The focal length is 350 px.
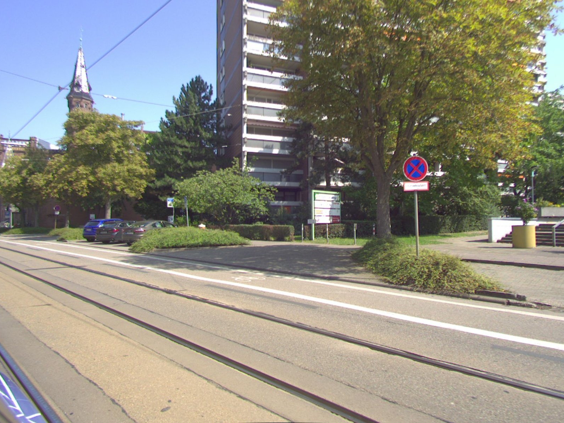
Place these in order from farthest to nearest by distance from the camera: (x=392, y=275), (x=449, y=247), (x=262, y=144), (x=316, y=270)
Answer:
(x=262, y=144) → (x=449, y=247) → (x=316, y=270) → (x=392, y=275)

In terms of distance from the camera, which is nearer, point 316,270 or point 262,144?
point 316,270

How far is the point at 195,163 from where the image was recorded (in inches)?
1300

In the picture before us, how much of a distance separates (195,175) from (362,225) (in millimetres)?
17475

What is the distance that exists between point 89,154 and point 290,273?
23876mm

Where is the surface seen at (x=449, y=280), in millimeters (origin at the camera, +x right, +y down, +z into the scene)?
(3638, 1450, 7620)

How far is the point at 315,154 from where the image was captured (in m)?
25.8

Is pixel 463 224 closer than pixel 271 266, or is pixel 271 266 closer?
pixel 271 266

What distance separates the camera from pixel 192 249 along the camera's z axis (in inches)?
699

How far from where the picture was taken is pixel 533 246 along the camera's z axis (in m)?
15.2

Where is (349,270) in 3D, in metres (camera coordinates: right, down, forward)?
(2.06, 1.78, 10.83)

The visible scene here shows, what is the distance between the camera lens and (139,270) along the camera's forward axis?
480 inches

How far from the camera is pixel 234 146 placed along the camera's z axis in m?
32.5

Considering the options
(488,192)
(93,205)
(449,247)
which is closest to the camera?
(449,247)

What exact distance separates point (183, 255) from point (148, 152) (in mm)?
20926

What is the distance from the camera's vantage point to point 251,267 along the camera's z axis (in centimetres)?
1279

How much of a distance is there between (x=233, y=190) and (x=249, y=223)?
318 centimetres

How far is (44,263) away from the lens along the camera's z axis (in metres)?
14.9

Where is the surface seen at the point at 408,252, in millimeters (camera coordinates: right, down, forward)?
(3460, 1081, 9627)

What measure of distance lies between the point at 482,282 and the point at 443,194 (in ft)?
63.5

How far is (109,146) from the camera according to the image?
2796 centimetres

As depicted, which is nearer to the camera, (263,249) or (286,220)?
(263,249)

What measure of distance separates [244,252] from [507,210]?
28559 mm
